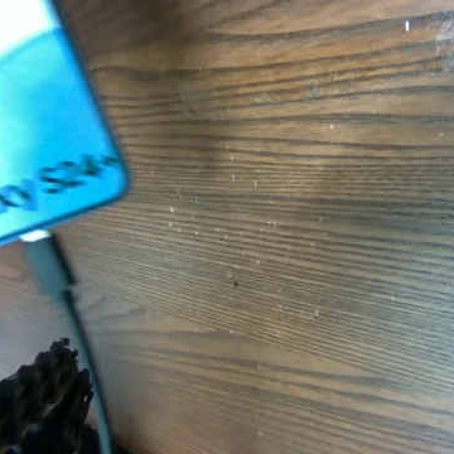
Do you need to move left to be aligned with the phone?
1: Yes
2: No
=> 1
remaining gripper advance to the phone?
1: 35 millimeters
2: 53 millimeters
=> 2
